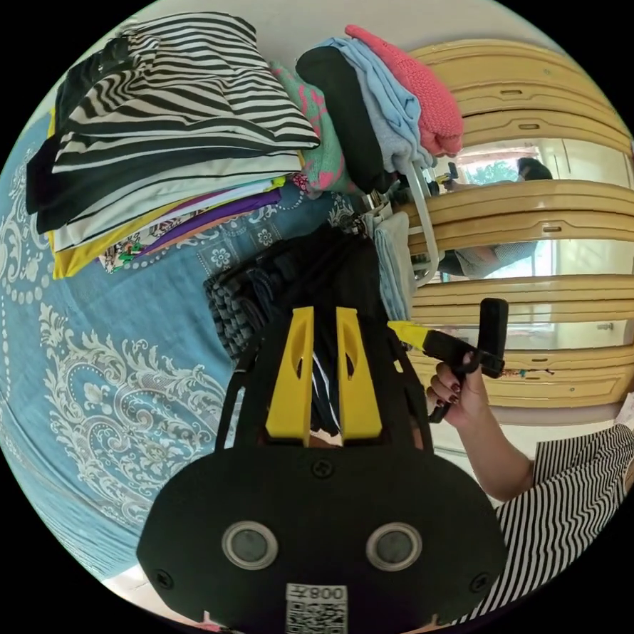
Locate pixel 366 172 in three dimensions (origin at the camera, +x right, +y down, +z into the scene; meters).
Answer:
(0.102, -0.303, 0.347)

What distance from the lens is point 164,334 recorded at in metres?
0.294

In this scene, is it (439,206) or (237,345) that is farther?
(439,206)

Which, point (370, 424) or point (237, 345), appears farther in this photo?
point (237, 345)

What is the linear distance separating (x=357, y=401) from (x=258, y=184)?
0.336m

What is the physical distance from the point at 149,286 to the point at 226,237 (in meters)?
0.174

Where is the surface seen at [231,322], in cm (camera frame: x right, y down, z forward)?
(-14.4, 0.9, 32.3)

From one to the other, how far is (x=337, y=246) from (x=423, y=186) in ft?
2.038

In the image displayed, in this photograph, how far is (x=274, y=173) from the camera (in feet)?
0.699

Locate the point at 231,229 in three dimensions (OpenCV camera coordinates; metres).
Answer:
(-0.175, -0.178, 0.365)

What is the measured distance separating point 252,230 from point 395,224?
35.7 cm

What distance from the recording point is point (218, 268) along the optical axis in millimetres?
355

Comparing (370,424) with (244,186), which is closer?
(370,424)

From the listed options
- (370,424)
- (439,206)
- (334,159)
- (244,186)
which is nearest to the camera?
(370,424)

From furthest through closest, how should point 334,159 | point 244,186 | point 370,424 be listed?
point 334,159, point 244,186, point 370,424

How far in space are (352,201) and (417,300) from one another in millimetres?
483

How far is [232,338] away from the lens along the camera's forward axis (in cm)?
34.7

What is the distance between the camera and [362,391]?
7.5 centimetres

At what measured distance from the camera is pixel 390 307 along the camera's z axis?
1.678 feet

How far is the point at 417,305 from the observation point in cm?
80.4

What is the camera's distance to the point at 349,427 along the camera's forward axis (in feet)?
0.207

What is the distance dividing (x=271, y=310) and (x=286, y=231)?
0.893ft

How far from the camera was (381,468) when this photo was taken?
0.149ft
